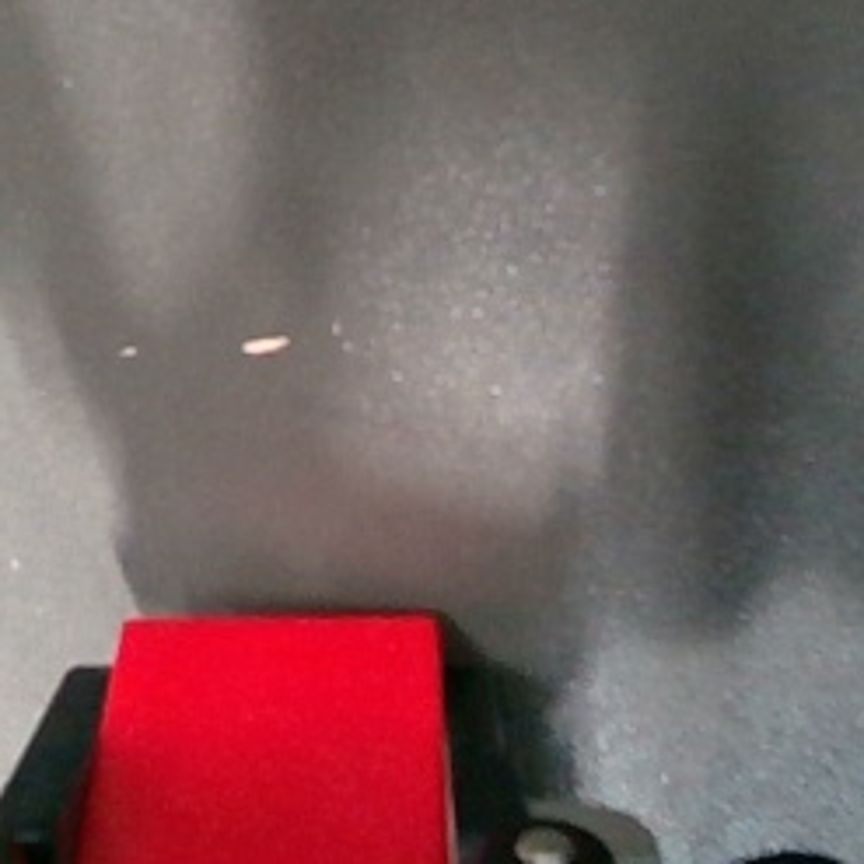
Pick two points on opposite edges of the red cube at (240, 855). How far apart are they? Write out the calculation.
Real size ~ 3.5 cm
Opposite edges: (68, 855), (456, 855)
Size in pixels = 456 - 68 = 388 px
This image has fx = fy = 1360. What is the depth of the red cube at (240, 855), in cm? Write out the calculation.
Depth = focal length * real size / size in pixels = 1360 * 3.5 / 388 = 12.3 cm
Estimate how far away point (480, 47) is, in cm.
10.7
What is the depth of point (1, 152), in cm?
12.5
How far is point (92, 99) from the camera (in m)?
0.119
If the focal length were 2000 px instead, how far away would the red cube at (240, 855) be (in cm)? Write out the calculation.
Depth = focal length * real size / size in pixels = 2000 * 3.5 / 388 = 18.0 cm
